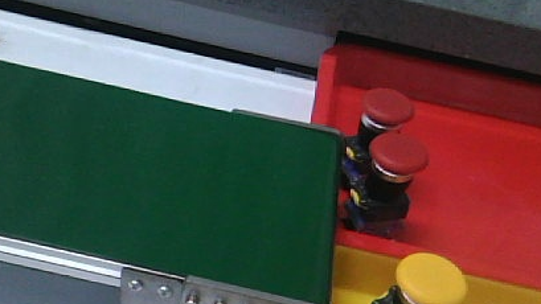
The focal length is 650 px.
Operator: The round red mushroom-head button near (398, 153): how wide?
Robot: Something like 36 mm.
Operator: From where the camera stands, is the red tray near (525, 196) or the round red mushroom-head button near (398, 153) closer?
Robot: The round red mushroom-head button is in front.
